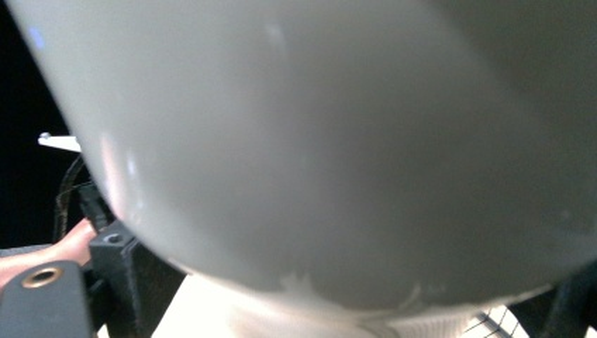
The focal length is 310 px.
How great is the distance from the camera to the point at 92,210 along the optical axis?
323 mm

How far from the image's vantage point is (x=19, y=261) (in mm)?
339

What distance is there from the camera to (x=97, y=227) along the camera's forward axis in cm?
32.7

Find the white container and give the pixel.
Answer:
(338, 141)
